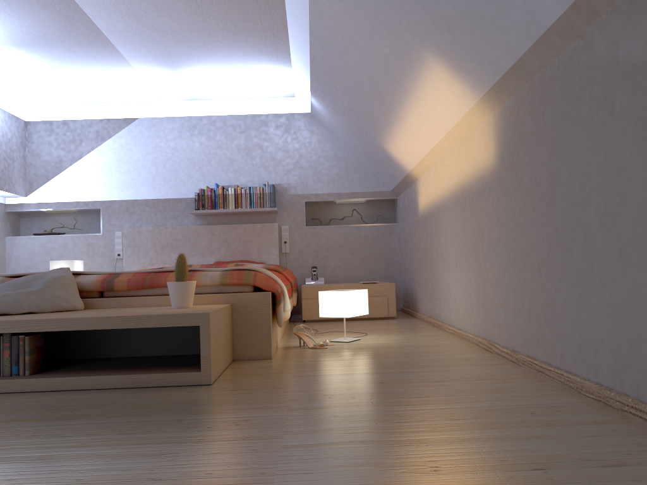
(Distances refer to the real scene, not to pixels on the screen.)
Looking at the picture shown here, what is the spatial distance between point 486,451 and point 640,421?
1.78ft

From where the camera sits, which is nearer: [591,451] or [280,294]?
[591,451]

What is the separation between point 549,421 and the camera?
1.64m

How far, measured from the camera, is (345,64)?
13.2 feet

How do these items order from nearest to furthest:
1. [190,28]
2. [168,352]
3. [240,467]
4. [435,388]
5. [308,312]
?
1. [240,467]
2. [435,388]
3. [168,352]
4. [190,28]
5. [308,312]

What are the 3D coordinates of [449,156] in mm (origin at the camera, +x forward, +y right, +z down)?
(3790, 853, -583)

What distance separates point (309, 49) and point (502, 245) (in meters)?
2.45

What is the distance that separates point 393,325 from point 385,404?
2.66 m

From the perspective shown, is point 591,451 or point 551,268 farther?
point 551,268

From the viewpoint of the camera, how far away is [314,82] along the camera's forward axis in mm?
5043

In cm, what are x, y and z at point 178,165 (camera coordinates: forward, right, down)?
(610, -158, -84)

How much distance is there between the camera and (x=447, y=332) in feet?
12.9

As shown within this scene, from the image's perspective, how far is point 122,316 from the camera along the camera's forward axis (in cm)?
237

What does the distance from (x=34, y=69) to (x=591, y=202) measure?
495 cm

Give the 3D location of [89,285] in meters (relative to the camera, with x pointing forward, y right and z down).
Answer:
(3.09, -1.29, 0.24)

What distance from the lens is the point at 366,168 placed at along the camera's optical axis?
6.13 m

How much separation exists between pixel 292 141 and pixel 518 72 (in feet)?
12.9

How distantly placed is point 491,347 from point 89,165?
4841 mm

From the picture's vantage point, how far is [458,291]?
368 cm

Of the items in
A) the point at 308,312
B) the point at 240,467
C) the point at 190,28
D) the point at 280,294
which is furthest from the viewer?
the point at 308,312

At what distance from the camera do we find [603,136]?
1806 millimetres

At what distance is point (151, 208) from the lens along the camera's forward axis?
6.07m

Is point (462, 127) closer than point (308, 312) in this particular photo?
Yes
